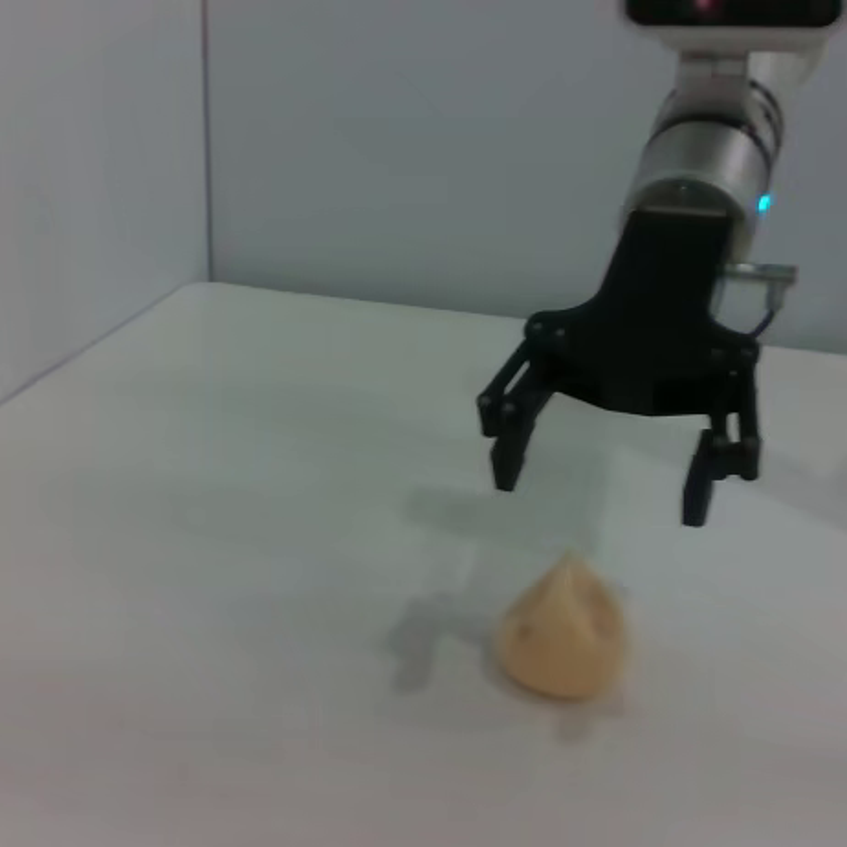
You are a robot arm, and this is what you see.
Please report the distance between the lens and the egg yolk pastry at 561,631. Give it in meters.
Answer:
Looks like 0.456 m.
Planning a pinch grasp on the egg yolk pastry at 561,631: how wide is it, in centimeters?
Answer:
That'd be about 5.6 cm.
